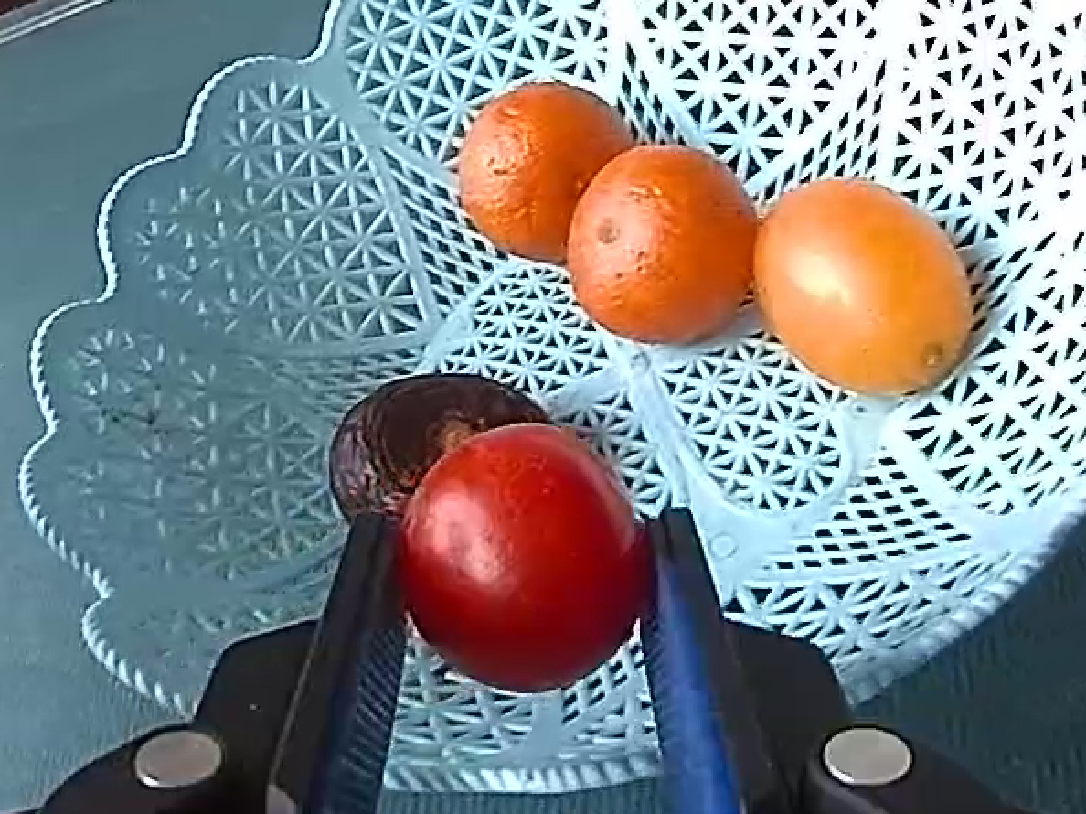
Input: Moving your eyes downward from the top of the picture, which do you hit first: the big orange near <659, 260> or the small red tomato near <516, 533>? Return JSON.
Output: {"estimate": "the big orange"}
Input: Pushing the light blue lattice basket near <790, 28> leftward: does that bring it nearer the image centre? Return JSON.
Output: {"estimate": "yes"}
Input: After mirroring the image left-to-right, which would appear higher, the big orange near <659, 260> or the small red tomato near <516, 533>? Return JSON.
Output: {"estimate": "the big orange"}
